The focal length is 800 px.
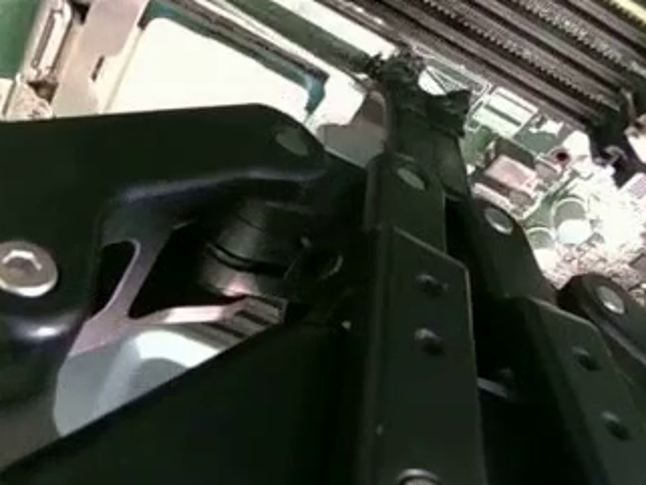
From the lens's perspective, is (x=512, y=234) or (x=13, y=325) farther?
(x=512, y=234)

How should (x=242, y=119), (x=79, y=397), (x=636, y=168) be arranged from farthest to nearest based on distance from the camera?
(x=79, y=397), (x=636, y=168), (x=242, y=119)

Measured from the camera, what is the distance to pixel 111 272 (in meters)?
0.10

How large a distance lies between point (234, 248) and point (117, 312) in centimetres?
1.9

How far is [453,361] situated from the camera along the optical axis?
8.2 cm

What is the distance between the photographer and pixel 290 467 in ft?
0.23

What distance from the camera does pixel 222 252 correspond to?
11.0 cm

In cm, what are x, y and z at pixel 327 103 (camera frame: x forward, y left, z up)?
(17.6, -0.1, 3.1)

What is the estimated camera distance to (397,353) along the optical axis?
7.9 centimetres

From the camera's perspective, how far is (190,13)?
0.17 metres

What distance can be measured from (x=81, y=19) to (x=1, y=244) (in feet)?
0.36

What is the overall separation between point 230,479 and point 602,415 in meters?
0.04

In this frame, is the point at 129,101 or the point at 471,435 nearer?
the point at 471,435

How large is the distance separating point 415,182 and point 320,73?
0.06 meters

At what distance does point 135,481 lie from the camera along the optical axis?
64 millimetres

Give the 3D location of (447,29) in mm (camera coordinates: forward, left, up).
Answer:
(162, -26, 44)

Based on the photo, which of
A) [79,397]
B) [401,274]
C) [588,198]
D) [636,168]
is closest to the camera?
[401,274]

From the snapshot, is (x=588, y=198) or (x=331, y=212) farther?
(x=588, y=198)

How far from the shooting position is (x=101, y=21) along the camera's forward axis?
0.17 m

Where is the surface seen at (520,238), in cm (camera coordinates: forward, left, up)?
(12.5, -3.1, 0.1)

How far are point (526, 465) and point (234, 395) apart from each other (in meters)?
0.03

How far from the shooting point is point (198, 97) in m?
0.18
